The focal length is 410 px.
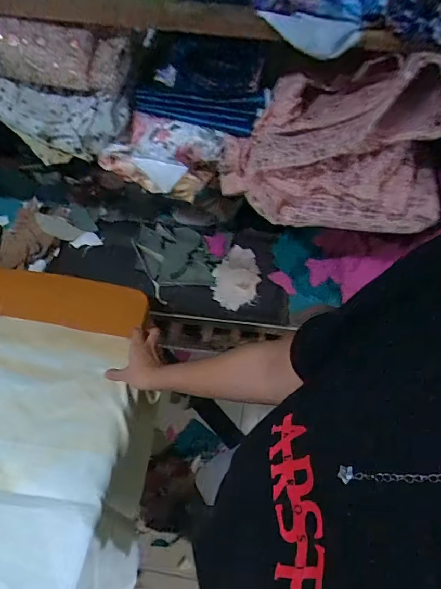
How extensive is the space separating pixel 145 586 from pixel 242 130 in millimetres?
1170

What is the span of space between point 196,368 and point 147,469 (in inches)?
33.78

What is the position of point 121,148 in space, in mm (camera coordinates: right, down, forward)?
(-156, -224, 668)

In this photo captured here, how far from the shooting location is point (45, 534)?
51.6 cm

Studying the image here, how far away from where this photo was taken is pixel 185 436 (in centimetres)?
131.0

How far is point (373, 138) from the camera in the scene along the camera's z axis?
590 millimetres

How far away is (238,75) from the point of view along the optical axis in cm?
61.0

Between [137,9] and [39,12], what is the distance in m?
0.129

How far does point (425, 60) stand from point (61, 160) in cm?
53.2

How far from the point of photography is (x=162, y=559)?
3.622 ft

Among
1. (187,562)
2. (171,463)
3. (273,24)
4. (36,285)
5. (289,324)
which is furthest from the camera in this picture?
(171,463)

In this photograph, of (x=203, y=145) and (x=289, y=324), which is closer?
(x=203, y=145)

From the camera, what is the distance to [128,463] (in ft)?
4.058

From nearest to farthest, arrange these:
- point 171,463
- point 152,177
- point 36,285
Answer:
1. point 152,177
2. point 36,285
3. point 171,463

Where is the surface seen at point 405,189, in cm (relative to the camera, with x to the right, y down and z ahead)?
(26.9, -15.0, 63.0)

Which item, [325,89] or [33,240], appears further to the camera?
[33,240]

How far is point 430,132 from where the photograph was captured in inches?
23.30

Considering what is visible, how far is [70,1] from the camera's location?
53.8 centimetres

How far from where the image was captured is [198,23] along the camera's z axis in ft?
1.770

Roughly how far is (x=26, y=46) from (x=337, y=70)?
0.409 meters

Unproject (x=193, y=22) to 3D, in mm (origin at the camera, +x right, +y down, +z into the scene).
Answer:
(-34, -325, 538)

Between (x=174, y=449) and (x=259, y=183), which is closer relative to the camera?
(x=259, y=183)

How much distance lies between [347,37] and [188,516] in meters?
1.202
